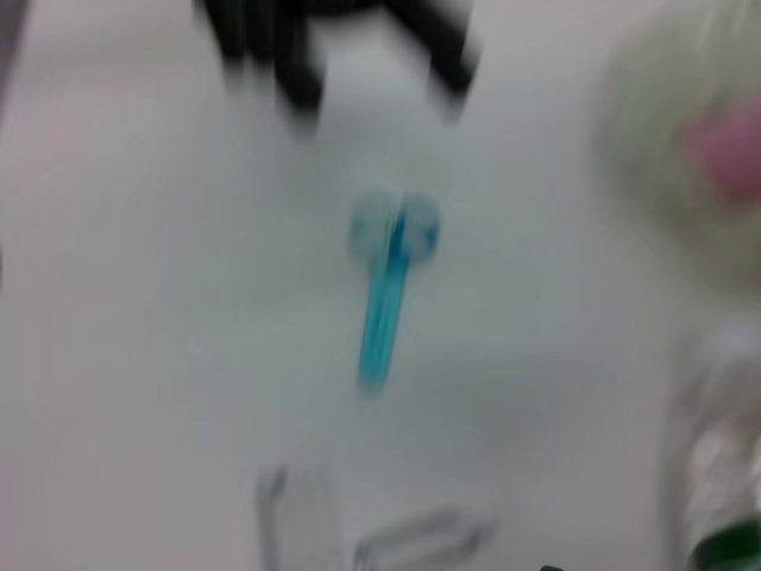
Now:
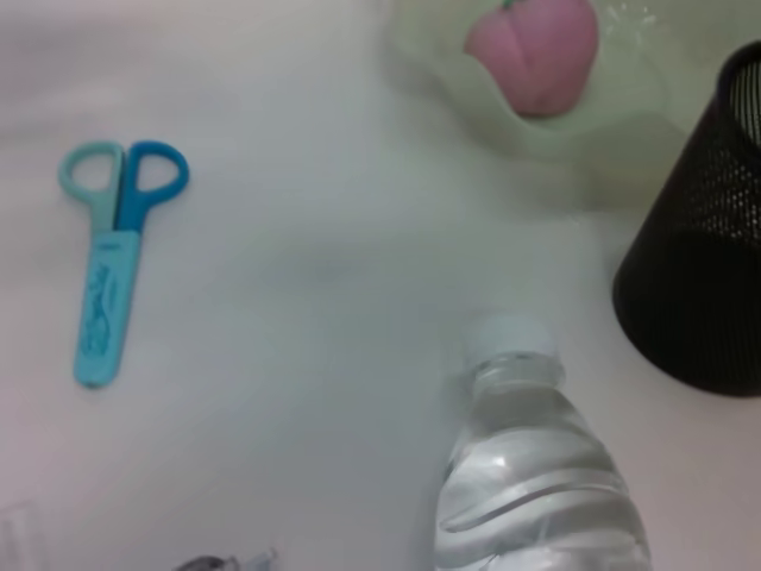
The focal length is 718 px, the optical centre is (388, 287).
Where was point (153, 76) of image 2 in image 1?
[416, 152]
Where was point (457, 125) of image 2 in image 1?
[657, 207]
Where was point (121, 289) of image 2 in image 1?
[393, 298]
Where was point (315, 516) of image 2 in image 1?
[530, 476]
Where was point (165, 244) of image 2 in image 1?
[422, 271]
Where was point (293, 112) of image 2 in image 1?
[521, 186]
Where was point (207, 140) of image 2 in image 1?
[454, 201]
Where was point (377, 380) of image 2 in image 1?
[581, 389]
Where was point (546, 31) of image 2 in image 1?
[743, 138]
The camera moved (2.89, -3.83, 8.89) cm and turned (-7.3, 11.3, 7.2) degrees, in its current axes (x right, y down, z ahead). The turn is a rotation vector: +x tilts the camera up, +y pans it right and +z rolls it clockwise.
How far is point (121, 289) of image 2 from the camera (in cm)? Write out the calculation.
In image 1: (393, 298)
Lens distortion: small
Without the rotation = (393, 298) rotated by (7.3, -11.3, -7.2) degrees = (245, 214)
Shift in x = 245 − 121 = 124 px
Pixels from centre = 245 − 388 = -143 px
Depth = (focal length × move right − pixels from centre × move ahead) / shift = (718 × 2.89 − (-143) × 8.89) / 124 = (2075.02 − (-1271.27)) / 124 = 3346.29 / 124 = 27.0 cm
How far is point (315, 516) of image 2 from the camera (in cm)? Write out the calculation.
In image 1: (530, 476)
Lens distortion: small
Without the rotation = (530, 476) rotated by (7.3, -11.3, -7.2) degrees = (401, 368)
Shift in y = 368 − 516 = -148 px
Pixels from centre = 368 − 287 = 81 px
Depth = (focal length × move down − pixels from centre × move ahead) / shift = (718 × (-3.83) − 81 × 8.89) / (-148) = (-2749.94 − 720.09) / (-148) = -3470.03 / (-148) = 23.4 cm
